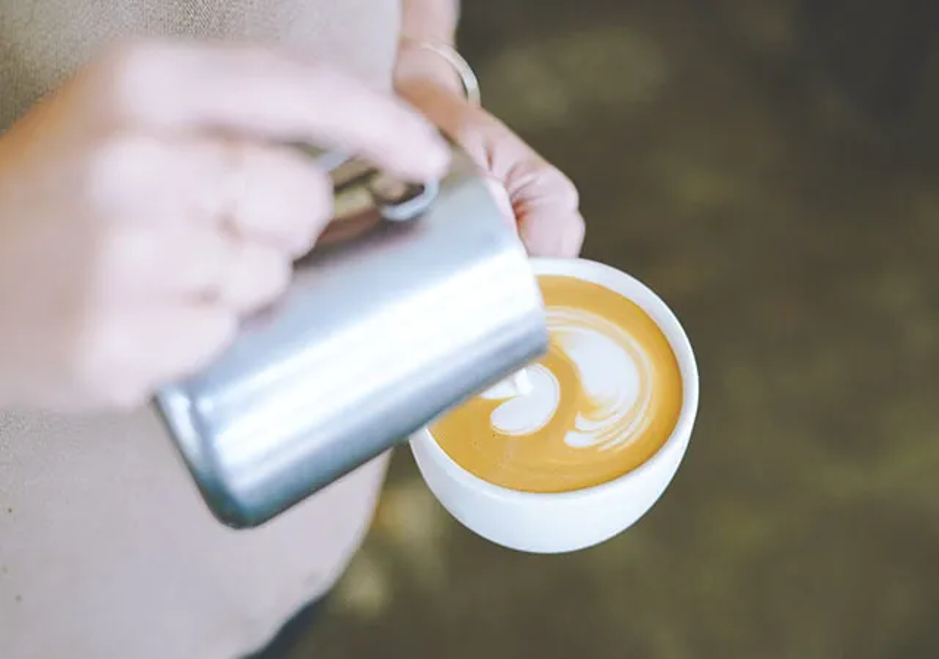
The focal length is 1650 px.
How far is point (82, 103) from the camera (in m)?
0.40
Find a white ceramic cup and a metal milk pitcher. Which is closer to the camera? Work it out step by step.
White ceramic cup: pixel (575, 505), depth: about 51.7 cm
Metal milk pitcher: pixel (361, 342), depth: about 44.4 cm
Comparison: 44.4 < 51.7
Answer: metal milk pitcher
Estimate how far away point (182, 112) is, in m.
0.40
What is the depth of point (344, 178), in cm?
45.4
